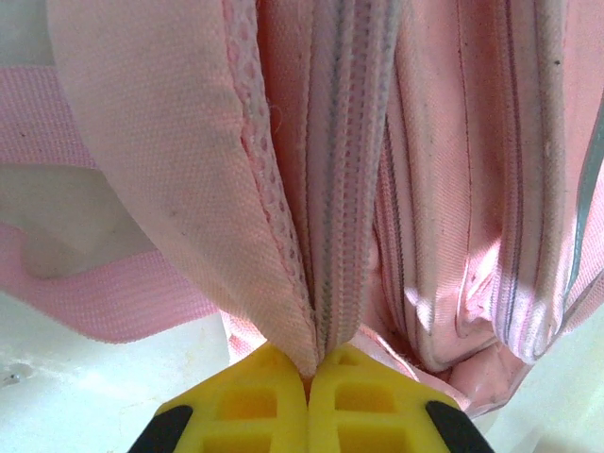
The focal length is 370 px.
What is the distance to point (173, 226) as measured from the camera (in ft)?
0.235

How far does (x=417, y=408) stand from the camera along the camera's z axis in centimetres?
6.2

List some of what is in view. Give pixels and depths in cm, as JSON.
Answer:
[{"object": "zip", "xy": [344, 189], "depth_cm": 7.1}]

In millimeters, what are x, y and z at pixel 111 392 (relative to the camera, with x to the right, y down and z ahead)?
(-69, 60, 132)

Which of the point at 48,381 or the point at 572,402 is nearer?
the point at 48,381

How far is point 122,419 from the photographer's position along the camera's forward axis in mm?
137

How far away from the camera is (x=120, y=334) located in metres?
0.112

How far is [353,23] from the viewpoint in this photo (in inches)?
2.42

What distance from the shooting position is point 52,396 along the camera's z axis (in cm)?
12.0

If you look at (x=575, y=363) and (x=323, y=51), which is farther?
(x=575, y=363)

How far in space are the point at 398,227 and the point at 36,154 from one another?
0.100 m

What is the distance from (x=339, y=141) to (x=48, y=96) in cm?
7.6

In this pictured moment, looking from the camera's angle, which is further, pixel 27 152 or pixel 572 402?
pixel 572 402

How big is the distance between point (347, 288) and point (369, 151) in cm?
2.7

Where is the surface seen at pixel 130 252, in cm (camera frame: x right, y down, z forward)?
(-5.4, 0.8, 11.7)

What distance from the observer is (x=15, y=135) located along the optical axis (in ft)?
0.302

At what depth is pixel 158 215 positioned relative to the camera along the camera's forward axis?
0.073m

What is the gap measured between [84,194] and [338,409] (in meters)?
0.091
